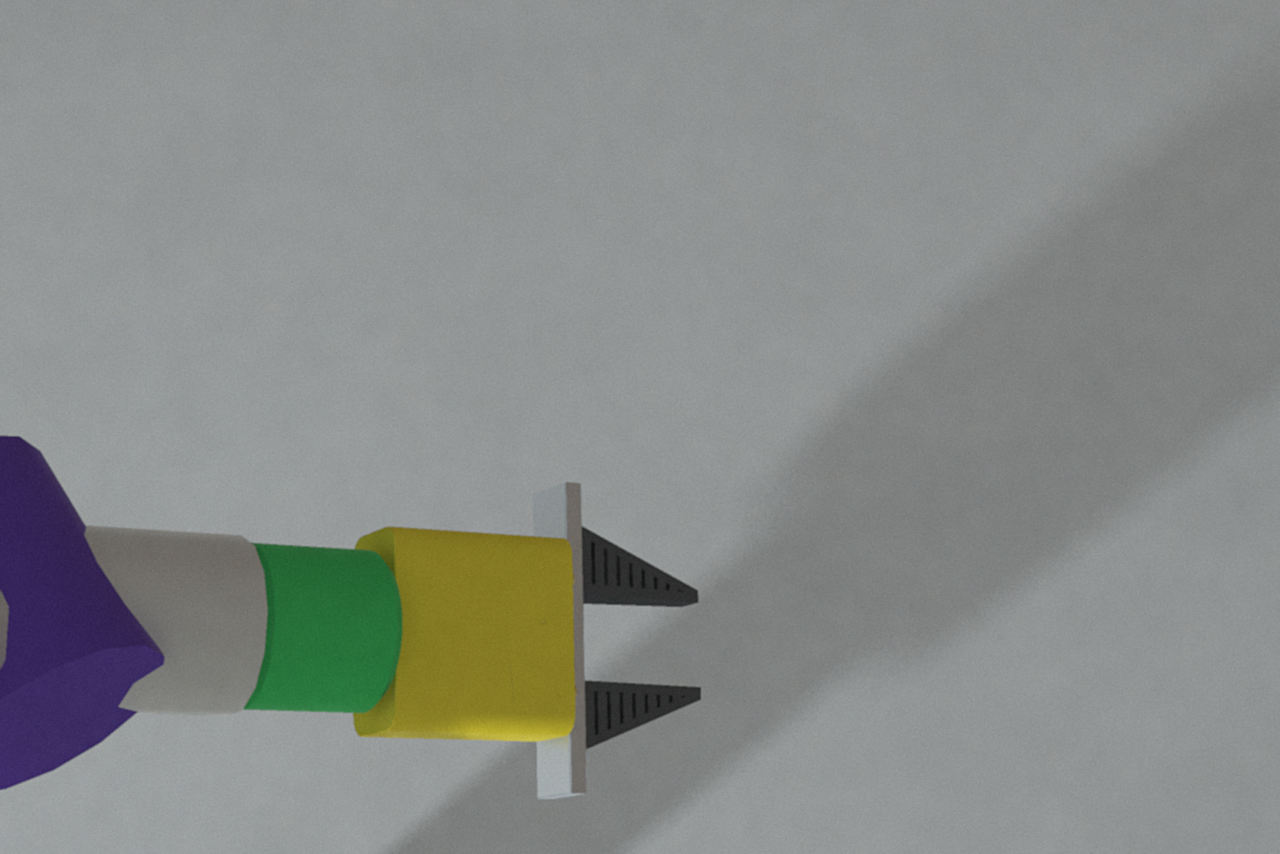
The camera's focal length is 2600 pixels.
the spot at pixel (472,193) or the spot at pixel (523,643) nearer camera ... the spot at pixel (523,643)
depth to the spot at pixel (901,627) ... 1.09 m
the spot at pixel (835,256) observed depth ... 1.16 m
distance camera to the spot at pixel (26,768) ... 0.72 m
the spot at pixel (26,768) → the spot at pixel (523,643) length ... 0.15 m
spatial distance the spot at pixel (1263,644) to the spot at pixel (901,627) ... 0.15 m
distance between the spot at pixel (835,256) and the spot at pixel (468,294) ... 0.16 m
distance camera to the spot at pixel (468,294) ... 1.15 m
